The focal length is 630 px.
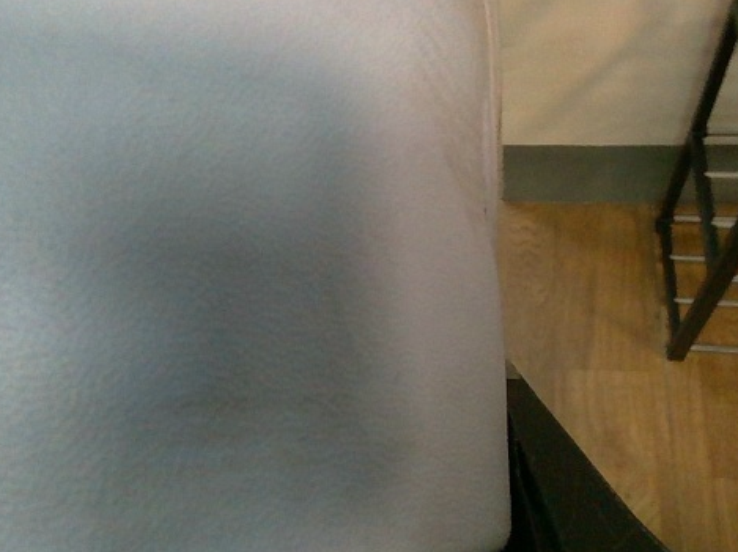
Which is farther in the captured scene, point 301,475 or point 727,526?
point 727,526

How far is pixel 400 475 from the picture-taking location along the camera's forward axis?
0.065 m

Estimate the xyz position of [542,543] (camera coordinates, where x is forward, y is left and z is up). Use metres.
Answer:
(0.064, -0.018, -0.027)

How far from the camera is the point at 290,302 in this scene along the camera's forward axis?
6.4cm

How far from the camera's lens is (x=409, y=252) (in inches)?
2.66

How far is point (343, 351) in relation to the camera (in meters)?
0.065

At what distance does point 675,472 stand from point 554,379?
141 millimetres

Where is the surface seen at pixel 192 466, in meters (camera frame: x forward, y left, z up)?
(0.062, 0.017, -0.018)

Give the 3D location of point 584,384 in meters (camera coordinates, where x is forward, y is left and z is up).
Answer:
(0.639, -0.222, -0.112)

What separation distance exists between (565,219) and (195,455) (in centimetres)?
73.8

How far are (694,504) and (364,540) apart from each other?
2.030 ft

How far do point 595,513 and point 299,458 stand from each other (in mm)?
32

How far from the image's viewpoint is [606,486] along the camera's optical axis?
71 mm

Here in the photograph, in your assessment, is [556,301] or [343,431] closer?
[343,431]

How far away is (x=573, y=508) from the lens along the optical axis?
0.067 meters

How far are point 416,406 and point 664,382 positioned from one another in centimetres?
64.2

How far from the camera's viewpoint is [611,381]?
63.7cm

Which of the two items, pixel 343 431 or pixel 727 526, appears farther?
pixel 727 526

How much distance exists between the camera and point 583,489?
6.9 cm

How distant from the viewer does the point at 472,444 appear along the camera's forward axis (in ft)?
0.238
